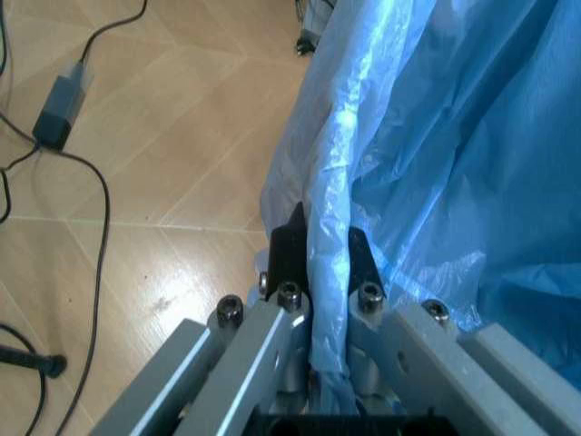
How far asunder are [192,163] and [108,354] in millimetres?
363

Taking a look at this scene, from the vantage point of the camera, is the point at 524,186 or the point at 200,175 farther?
the point at 200,175

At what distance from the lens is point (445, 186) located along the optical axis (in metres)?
0.212

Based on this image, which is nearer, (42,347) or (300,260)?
(300,260)

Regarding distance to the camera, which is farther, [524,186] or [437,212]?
[437,212]

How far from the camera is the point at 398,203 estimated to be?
21.8 centimetres

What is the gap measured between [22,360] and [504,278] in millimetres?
691

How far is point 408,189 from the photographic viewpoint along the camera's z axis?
0.703 ft

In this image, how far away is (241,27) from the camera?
865 mm

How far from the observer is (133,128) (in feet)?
2.361

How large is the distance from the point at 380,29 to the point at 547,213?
5.84 inches

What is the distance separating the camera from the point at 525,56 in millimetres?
169

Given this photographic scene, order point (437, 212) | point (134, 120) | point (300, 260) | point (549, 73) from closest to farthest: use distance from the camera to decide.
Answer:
point (300, 260) < point (549, 73) < point (437, 212) < point (134, 120)

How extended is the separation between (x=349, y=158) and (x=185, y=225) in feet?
2.096

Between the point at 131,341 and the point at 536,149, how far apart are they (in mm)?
682

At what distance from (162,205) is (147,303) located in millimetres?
171

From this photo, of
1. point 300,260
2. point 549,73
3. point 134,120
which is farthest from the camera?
point 134,120

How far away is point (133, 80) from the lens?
751mm

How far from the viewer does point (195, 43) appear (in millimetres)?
818

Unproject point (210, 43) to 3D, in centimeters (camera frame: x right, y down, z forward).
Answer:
(-22.4, -36.9, 82.8)

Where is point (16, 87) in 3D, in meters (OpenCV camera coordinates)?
(-0.636, -0.227, 0.682)

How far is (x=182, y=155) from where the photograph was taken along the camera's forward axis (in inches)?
28.76

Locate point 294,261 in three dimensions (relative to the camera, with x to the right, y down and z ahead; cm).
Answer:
(0.2, 1.2, 10.6)
